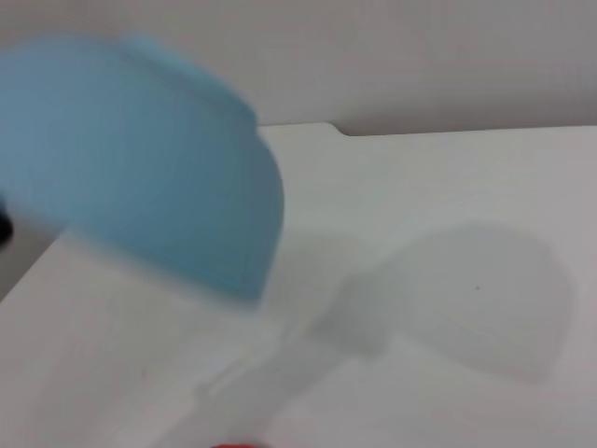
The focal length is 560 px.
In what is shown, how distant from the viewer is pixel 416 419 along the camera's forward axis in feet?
1.024

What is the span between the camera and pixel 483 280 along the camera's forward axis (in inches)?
13.88

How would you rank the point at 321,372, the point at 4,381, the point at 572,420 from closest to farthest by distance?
the point at 572,420
the point at 321,372
the point at 4,381

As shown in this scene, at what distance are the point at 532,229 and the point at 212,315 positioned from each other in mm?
262

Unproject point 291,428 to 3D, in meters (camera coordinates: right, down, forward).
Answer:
(-0.008, 0.127, 0.354)

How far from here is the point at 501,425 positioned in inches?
11.26

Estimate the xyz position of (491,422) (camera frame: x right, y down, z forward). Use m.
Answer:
(0.095, 0.100, 0.289)

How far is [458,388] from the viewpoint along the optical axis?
312 millimetres

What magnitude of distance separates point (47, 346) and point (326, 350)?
362 mm

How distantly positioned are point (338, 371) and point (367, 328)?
0.115 feet

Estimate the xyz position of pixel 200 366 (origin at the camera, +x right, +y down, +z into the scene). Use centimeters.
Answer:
(-8.2, 11.0, 44.2)

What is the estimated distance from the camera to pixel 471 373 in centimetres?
31.3

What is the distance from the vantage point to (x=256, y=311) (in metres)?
0.450

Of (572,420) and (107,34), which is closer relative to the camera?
(572,420)

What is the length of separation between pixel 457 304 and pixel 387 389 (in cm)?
6.8

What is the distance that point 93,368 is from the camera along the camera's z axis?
1.727 ft

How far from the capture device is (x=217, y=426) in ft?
1.280

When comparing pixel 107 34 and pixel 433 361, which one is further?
pixel 107 34

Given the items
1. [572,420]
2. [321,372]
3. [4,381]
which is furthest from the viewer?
[4,381]

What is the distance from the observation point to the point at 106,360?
0.522 metres

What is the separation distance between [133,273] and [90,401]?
0.148 metres

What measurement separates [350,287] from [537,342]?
14.1 cm
